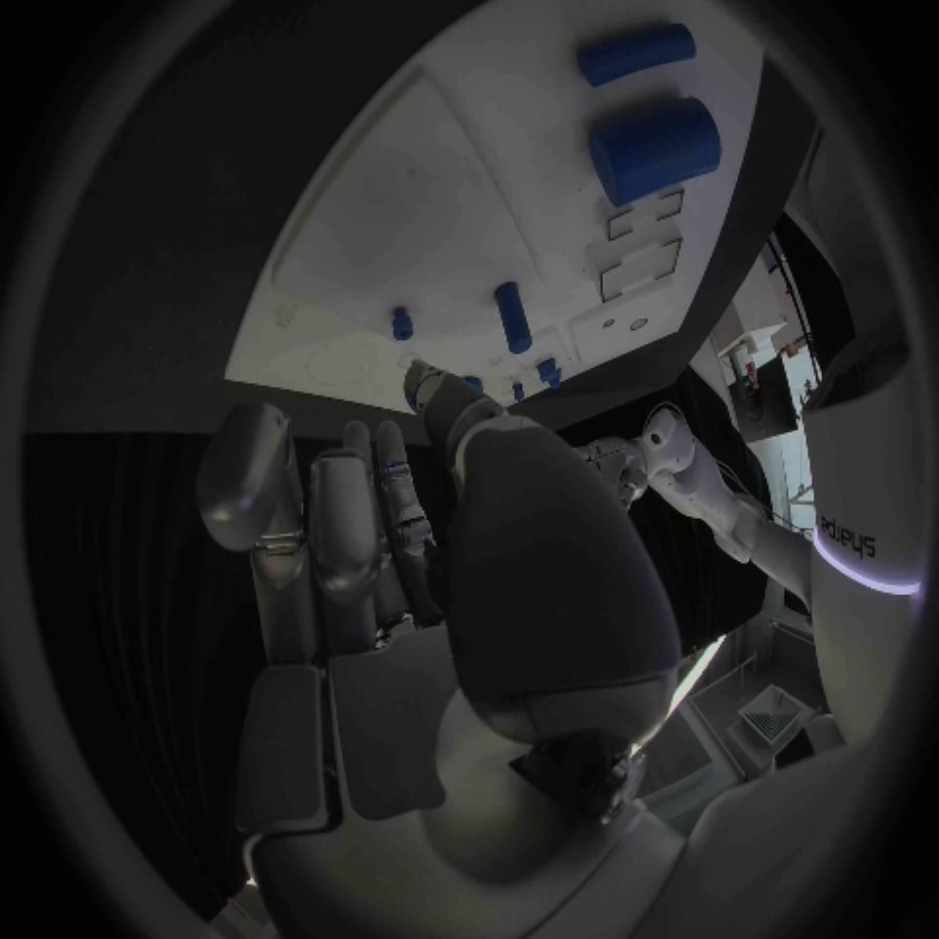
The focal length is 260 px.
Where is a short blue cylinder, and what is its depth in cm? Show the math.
Position in the image: (509, 304)
Edges: (505, 285), (522, 351)
Size in pixels = √((522 - 505)² + (351 - 285)²) = 68 px
True size ≈ 3.8 cm
Distance = focal length · true size / size in pixels = 260 · 3.8 / 68 = 14.5 cm
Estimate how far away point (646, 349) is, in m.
0.347
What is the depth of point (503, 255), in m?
0.132
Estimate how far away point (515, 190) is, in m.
0.107
